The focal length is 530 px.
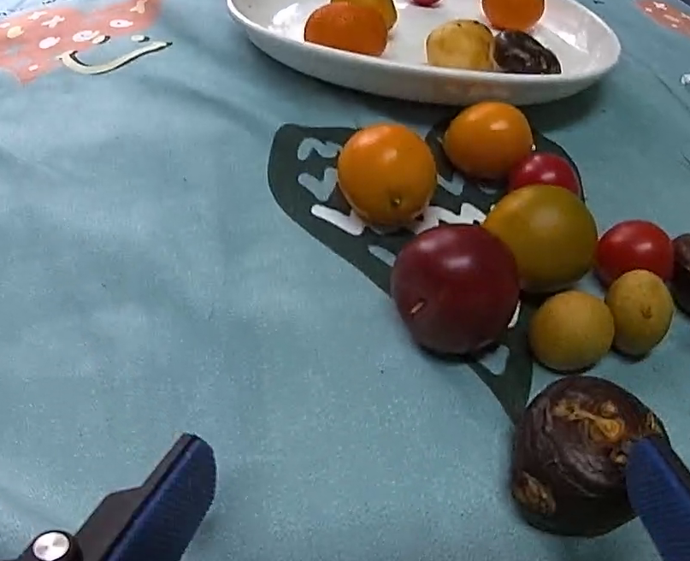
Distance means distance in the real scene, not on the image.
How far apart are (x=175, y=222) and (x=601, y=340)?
0.527 ft

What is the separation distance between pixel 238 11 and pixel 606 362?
27.1 centimetres

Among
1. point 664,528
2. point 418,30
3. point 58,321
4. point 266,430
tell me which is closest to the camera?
point 664,528

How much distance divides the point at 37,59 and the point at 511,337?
34.6cm

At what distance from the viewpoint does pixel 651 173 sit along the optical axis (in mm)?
235

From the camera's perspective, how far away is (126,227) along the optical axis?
0.646 ft

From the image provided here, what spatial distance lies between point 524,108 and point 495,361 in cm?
17.4

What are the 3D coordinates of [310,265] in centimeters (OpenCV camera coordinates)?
(-1.2, -0.5, 18.8)

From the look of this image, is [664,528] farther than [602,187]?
No

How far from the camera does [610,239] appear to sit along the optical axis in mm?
176

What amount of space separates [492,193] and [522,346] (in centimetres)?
8.3

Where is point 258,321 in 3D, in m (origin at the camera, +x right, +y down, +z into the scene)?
(-0.028, 0.013, 0.171)

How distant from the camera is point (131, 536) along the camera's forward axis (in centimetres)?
7.7

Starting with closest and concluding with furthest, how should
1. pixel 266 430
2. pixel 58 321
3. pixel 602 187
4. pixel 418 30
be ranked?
pixel 266 430, pixel 58 321, pixel 602 187, pixel 418 30

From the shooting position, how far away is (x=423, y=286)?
0.488 feet

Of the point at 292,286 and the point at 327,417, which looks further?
the point at 292,286

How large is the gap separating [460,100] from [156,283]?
15.9 cm

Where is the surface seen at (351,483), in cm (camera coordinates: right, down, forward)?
(0.1, 5.5, 13.5)

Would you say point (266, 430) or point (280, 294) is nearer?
point (266, 430)

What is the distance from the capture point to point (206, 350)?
0.16m

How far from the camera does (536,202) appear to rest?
0.544 ft

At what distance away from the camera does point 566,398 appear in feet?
0.42

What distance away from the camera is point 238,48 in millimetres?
301
